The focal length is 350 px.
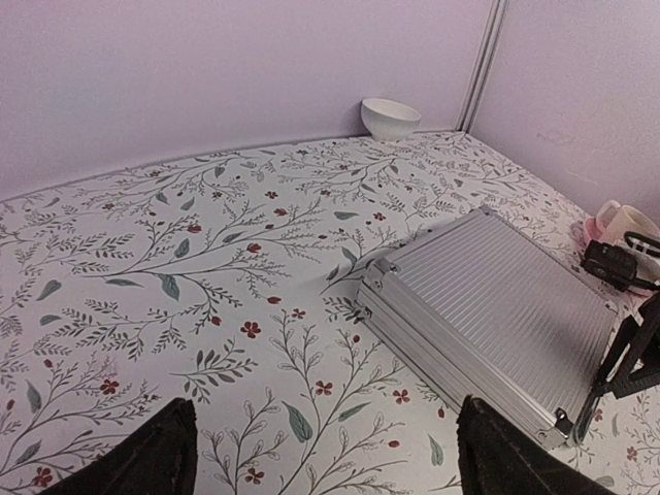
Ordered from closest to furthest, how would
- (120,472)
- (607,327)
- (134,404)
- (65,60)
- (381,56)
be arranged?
(120,472) < (134,404) < (607,327) < (65,60) < (381,56)

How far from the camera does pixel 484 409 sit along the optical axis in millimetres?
80

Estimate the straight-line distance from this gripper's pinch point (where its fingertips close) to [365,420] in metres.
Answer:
0.168

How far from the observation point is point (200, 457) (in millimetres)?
195

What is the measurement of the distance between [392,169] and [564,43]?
1.770 feet

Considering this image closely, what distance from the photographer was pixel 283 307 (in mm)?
312

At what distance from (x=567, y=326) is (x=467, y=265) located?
11.1cm

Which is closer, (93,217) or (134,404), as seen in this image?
(134,404)

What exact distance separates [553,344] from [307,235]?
27.5cm

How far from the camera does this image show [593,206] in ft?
2.111

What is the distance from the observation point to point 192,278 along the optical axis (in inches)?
12.52

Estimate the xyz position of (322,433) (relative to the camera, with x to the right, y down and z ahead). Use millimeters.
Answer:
(-3, 135, 225)

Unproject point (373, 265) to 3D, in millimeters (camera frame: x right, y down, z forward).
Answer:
(37, 18, 279)

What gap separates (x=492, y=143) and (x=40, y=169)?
979 mm

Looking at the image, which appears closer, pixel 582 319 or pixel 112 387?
pixel 112 387

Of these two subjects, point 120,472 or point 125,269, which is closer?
point 120,472

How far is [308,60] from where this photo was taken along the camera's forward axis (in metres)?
0.544

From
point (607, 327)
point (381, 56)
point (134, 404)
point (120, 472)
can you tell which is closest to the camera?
point (120, 472)

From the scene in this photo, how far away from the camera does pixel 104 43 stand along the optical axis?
350 millimetres

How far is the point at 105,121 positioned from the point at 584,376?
627 millimetres

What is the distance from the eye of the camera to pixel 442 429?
0.237 m

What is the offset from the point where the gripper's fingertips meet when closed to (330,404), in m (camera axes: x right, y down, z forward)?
(0.002, 0.069, 0.151)

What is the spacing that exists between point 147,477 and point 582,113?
88.9cm

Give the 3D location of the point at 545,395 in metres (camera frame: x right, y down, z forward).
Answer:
(0.154, 0.107, 0.199)

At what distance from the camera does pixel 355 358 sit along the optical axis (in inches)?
11.04

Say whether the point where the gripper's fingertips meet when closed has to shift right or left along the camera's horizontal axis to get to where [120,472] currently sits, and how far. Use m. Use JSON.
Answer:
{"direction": "left", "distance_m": 0.043}

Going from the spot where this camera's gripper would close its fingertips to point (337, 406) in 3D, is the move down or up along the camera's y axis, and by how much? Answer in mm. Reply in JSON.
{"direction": "down", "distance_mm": 71}
